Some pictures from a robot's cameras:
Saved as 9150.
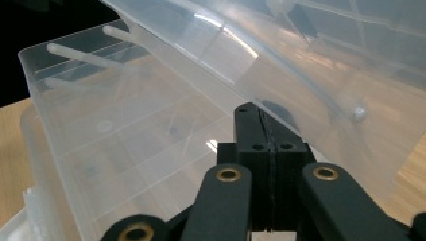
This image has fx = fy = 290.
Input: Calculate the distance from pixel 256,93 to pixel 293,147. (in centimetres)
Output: 2.3 cm
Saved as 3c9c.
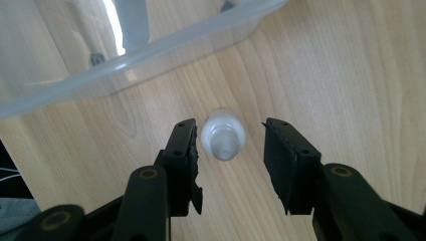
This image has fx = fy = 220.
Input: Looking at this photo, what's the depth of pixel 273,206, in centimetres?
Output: Roughly 20.9 cm.
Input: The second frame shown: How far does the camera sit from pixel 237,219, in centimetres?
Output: It's about 21.3 cm away.
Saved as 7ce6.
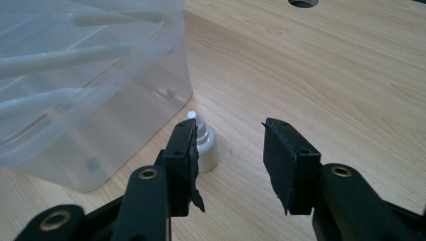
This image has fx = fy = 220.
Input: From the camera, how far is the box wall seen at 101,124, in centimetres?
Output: 17.5 cm.
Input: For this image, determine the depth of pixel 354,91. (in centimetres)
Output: Looks like 26.0 cm.
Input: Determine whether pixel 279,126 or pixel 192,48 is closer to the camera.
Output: Pixel 279,126 is closest.
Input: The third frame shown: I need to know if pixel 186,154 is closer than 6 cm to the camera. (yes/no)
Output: no
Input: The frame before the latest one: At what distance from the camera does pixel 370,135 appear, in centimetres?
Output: It's roughly 19.6 cm from the lens.
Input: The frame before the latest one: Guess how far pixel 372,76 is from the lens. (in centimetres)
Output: Roughly 18.7 cm from the viewpoint.
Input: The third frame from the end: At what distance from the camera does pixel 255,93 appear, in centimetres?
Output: Estimated at 9.5 cm.
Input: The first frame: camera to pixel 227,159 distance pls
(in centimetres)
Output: About 8.7 cm.
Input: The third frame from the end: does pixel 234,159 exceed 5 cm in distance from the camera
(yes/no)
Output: yes
